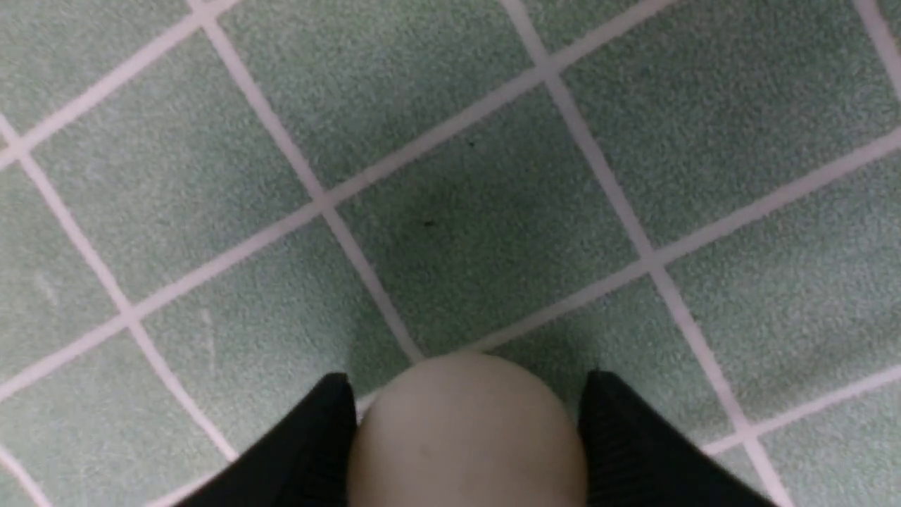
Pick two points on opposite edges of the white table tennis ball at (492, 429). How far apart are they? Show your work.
Real span ≈ 3.6 cm
Endpoints: (358, 429), (576, 429)
Apparent span = 576 - 358 = 218 px
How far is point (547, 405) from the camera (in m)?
0.103
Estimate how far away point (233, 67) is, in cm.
11.7
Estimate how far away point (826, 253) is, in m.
0.111
